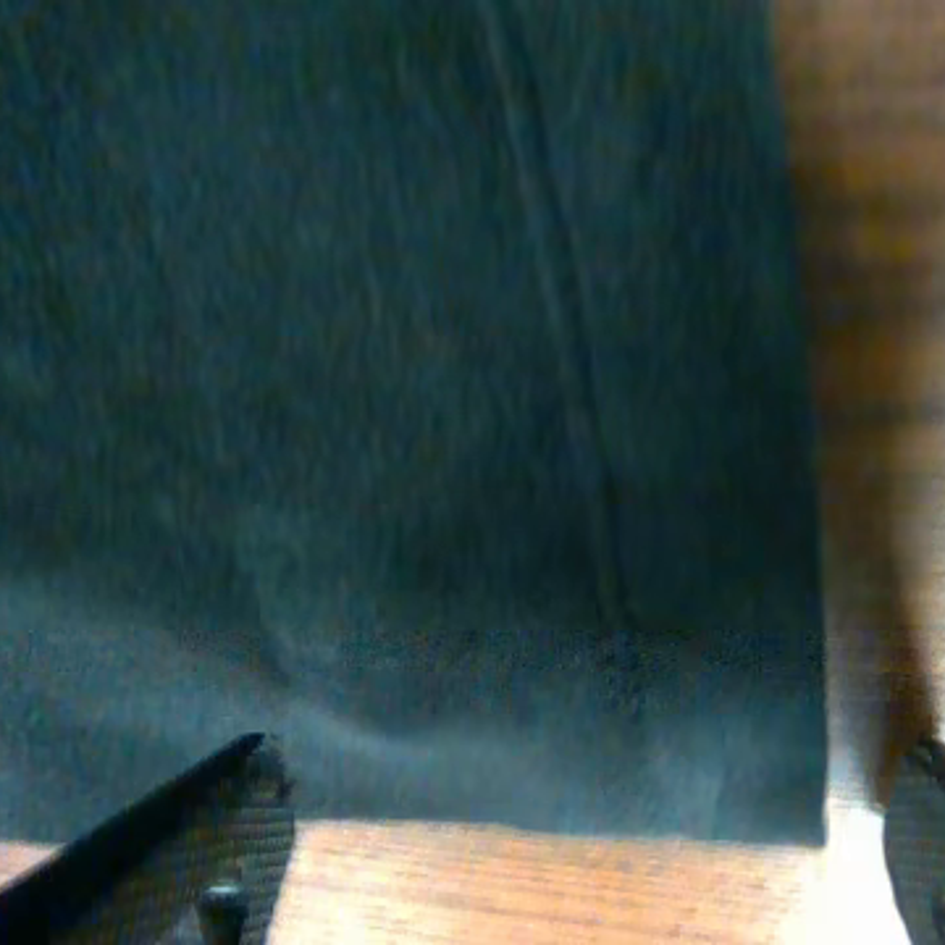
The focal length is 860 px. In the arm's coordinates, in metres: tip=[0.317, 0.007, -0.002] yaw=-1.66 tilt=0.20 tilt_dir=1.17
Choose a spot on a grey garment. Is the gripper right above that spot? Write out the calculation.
Grey garment: pixel (284, 418)
Where the gripper would land: (599, 737)
Gap right in the picture ≈ -0.037 m
Gap up in the picture ≈ 0.038 m
Picture right, in the arm's axes = (cos(yaw), sin(yaw)) = (cos(-1.66), sin(-1.66)) = (-0.089, -0.996)
Picture up, in the arm's axes = (-sin(yaw), cos(yaw)) = (0.996, -0.089)
Move = gap right × picture right + gap up × picture up = -0.037 × (-0.089, -0.996) + 0.038 × (0.996, -0.089) = (0.041, 0.033) m
Goal = tip + move = (0.317, 0.007) + (0.041, 0.033) = (0.358, 0.040) m
Length of the move = √(0.041² + 0.033²) = 0.053 m
Lined up (within 0.02 m)? 0.053 ≥ 0.02, so no
